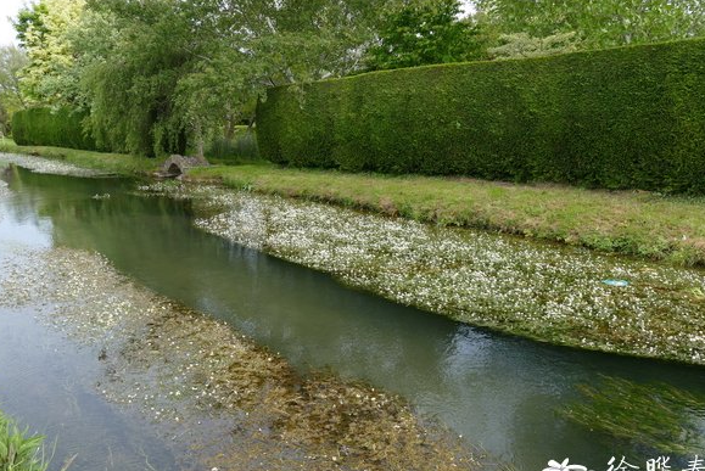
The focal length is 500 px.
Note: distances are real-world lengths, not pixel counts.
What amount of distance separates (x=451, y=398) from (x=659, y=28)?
15472 millimetres

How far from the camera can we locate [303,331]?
7.47m

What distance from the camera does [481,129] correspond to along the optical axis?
16.8m

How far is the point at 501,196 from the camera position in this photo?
14.0m

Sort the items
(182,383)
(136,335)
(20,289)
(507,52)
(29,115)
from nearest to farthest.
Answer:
(182,383) < (136,335) < (20,289) < (507,52) < (29,115)

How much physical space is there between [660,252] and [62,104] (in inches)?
1791

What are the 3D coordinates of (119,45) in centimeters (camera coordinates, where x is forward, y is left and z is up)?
(2566, 1193, 974)

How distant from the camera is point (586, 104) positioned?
14.3m

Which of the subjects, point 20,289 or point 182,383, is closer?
point 182,383

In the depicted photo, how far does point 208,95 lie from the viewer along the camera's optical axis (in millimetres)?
22341

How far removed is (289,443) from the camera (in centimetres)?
468

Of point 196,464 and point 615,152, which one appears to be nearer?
point 196,464

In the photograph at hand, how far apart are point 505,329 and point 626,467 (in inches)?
118

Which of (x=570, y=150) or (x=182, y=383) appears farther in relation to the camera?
(x=570, y=150)

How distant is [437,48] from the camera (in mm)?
23854

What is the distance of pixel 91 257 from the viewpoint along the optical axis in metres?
11.5

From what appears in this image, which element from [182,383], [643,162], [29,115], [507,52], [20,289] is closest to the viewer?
[182,383]

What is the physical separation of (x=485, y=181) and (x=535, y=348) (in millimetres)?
10933

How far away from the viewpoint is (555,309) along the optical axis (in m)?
7.77

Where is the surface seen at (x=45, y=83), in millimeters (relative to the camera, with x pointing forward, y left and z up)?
(40219, 24671, 12228)

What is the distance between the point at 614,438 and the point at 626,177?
11.1m

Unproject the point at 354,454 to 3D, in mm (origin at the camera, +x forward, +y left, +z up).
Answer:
(4492, -23, -1996)

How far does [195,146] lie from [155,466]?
25.6 m
